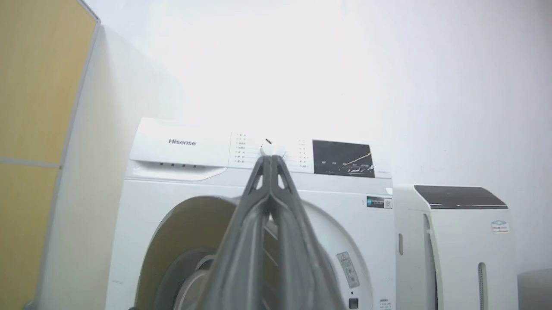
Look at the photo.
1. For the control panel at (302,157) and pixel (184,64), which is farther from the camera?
pixel (184,64)
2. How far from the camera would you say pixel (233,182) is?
roughly 17.3 inches
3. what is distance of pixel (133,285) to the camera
roughly 14.9 inches
